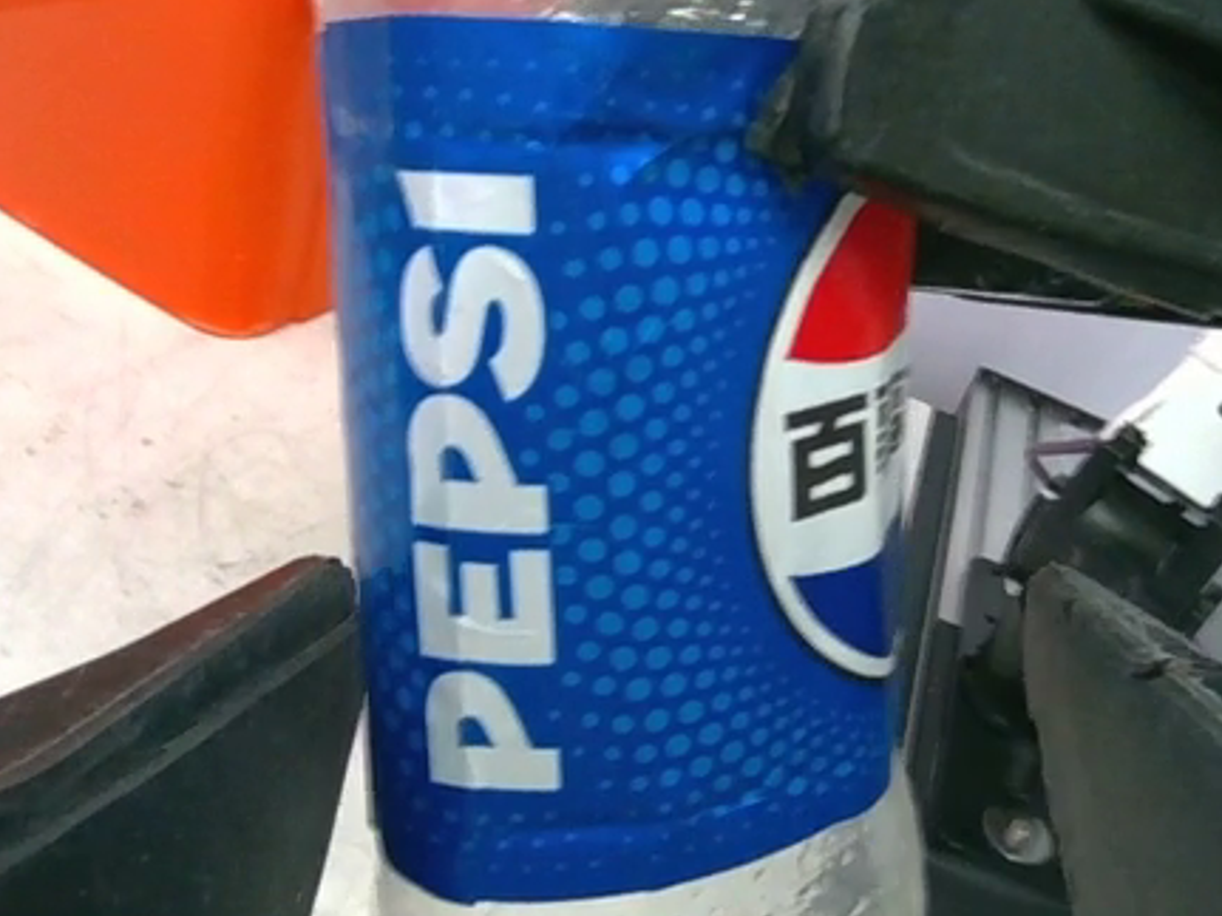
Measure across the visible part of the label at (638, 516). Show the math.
Physical size ~ 7.6 cm
Edges: (611, 28), (659, 886)
Apparent size = sqrt((659 - 611)**2 + (886 - 28)**2) = 859 px
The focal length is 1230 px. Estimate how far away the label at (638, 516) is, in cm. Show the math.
Depth = focal length * physical size / apparent size = 1230 * 7.6 / 859 = 10.9 cm
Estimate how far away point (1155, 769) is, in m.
0.102
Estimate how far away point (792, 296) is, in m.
0.105
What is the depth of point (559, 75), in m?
0.095
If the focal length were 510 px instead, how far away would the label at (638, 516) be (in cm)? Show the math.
Depth = focal length * physical size / apparent size = 510 * 7.6 / 859 = 4.5 cm
